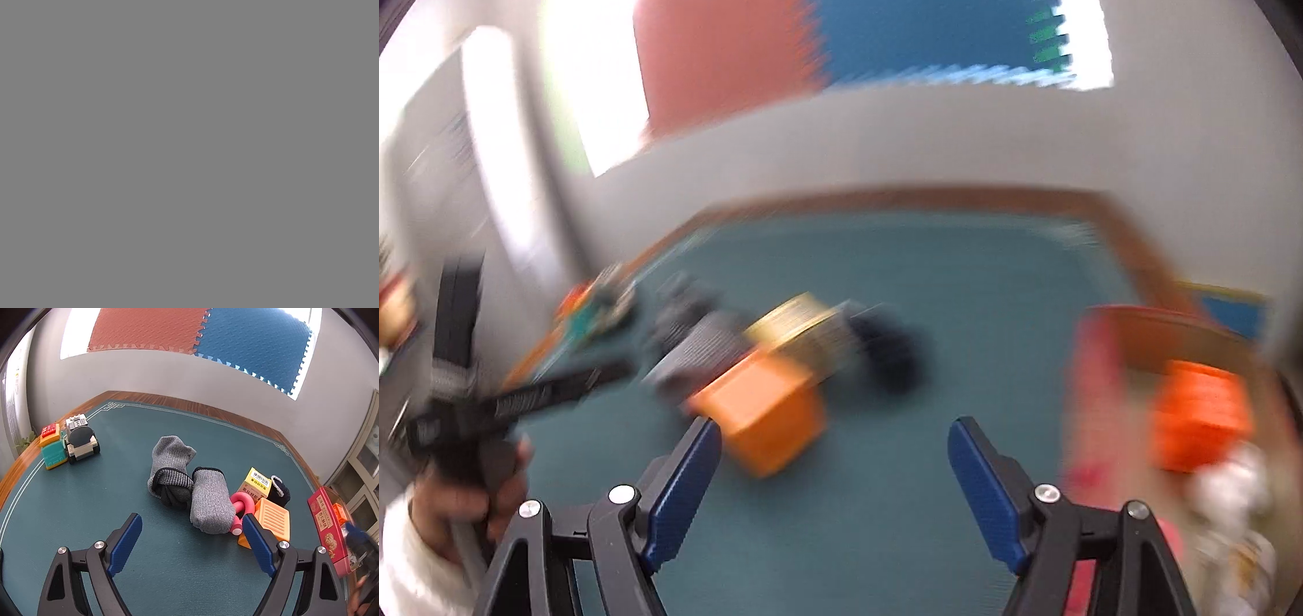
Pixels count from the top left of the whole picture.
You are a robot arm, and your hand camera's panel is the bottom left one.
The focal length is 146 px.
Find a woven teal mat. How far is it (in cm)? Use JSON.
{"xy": [95, 509], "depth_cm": 16.4}
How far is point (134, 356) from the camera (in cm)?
47.1
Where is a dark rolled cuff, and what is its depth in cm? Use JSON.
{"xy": [281, 491], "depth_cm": 21.4}
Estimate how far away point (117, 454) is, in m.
0.252
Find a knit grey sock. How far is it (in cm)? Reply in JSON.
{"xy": [209, 502], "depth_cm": 16.0}
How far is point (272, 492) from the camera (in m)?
0.234
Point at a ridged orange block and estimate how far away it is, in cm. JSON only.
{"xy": [275, 519], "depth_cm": 16.4}
